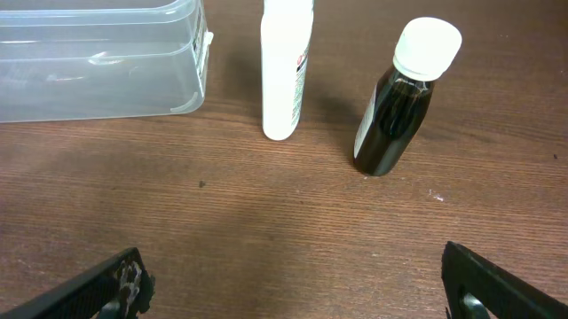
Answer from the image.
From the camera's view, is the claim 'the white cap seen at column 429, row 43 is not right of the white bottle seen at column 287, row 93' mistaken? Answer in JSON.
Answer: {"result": "yes"}
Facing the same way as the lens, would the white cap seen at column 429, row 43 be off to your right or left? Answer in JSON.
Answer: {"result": "right"}
